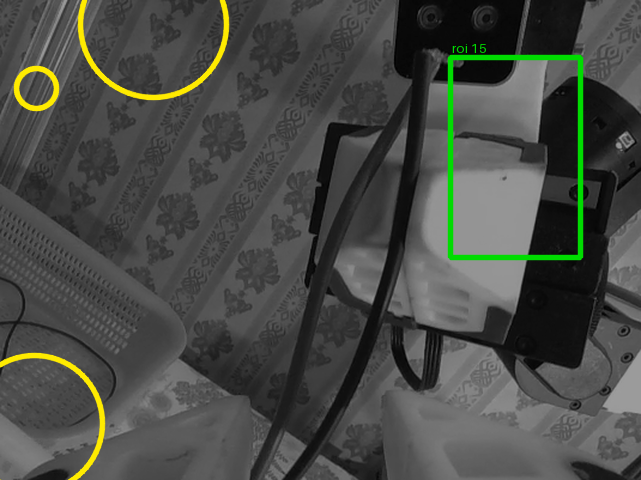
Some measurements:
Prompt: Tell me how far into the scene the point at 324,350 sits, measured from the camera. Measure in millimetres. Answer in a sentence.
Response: Measured from the camera, the point at 324,350 is 687mm away.

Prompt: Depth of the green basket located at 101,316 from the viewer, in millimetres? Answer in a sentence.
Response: From the lens, the green basket located at 101,316 is about 567mm away.

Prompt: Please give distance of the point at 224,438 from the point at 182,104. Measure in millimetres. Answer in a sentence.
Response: Between the point at 224,438 and the point at 182,104, the distance is 631mm.

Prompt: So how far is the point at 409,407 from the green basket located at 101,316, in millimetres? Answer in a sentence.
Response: The point at 409,407 and the green basket located at 101,316 are 567mm apart.

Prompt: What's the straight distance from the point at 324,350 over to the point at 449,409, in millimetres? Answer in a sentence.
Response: The point at 324,350 and the point at 449,409 sit about 620mm from each other.

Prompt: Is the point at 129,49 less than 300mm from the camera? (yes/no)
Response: no

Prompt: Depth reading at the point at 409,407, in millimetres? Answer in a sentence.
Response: The distance between the lens and the point at 409,407 is 82mm.

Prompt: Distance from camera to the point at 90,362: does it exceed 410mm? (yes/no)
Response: yes

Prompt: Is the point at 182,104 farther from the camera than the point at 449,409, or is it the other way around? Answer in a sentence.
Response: Between the point at 182,104 and the point at 449,409, the more distant from the lens is the point at 182,104.

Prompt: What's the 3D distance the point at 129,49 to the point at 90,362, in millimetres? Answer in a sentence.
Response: From the point at 129,49 to the point at 90,362 it is 416mm.

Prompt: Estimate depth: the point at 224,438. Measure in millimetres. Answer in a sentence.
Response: The point at 224,438 lies at roughly 72mm from the camera.

